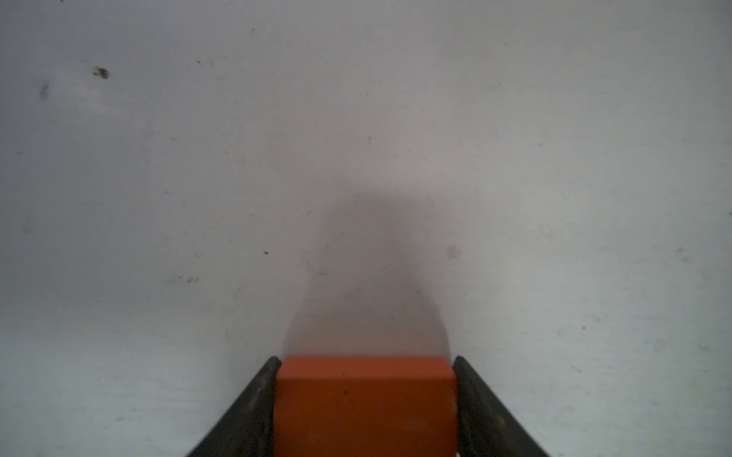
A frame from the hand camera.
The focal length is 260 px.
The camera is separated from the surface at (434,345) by four inches.
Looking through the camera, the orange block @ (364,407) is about three inches away.
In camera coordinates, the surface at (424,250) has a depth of four inches.
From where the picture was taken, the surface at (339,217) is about four inches away.
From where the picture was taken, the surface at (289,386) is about three inches away.
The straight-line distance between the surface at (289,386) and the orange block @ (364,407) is one inch.
